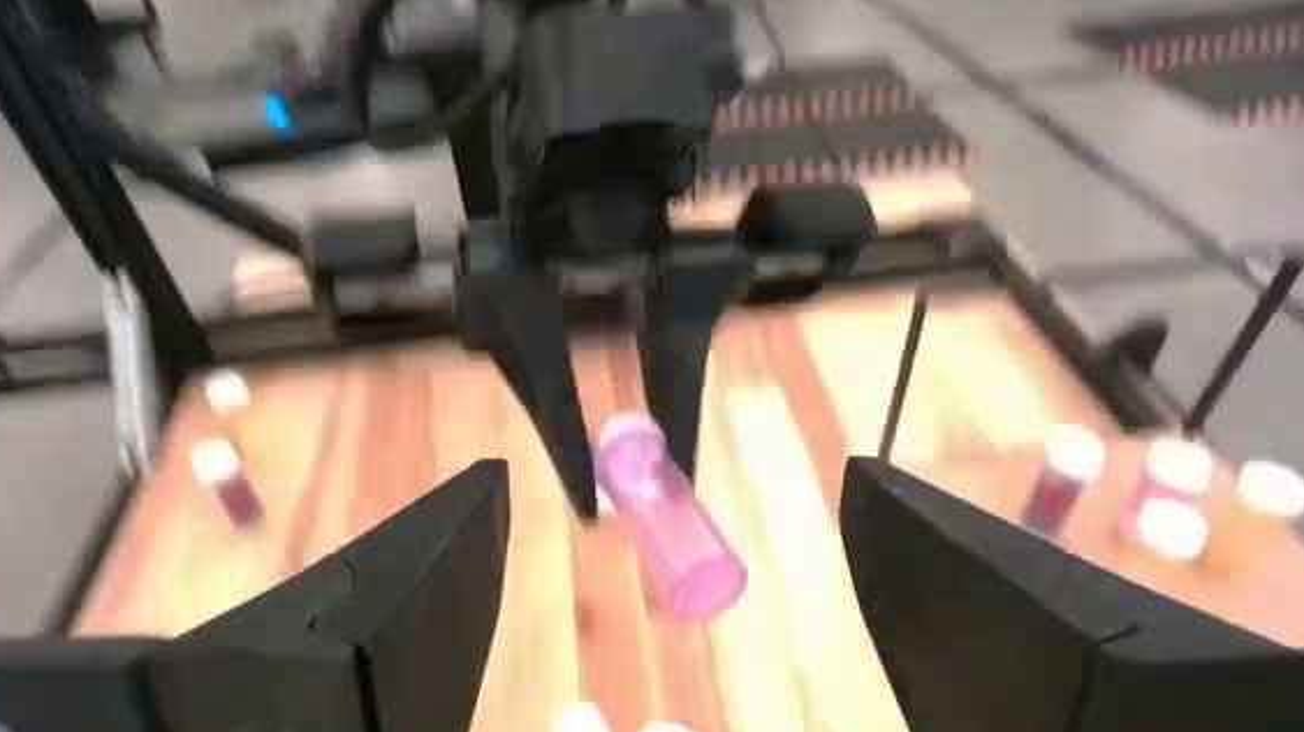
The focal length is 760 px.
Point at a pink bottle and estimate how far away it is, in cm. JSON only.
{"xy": [696, 571], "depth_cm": 19.1}
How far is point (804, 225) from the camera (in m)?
0.25
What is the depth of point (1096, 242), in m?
2.09
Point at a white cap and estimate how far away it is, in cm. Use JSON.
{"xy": [1168, 522], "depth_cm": 35.3}
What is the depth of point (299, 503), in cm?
54.3
